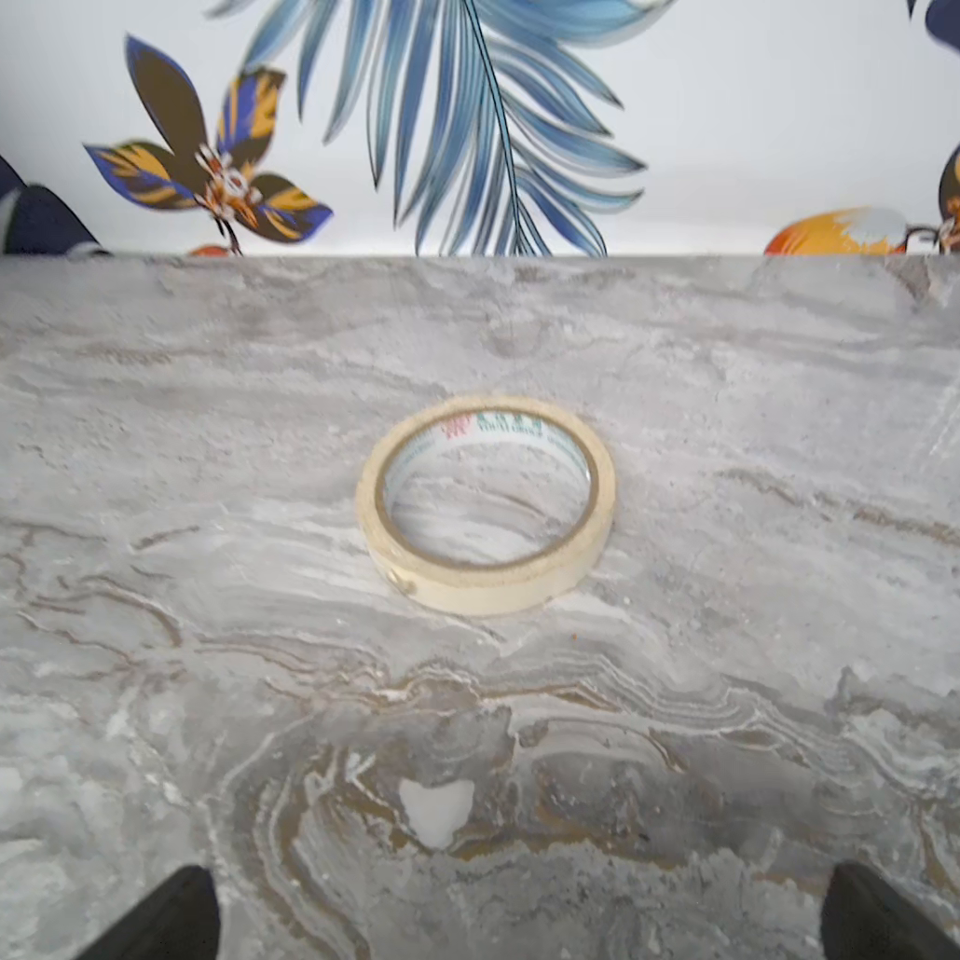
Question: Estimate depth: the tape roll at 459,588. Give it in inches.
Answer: 8.2 inches

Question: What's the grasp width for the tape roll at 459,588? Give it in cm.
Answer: 9.4 centimetres

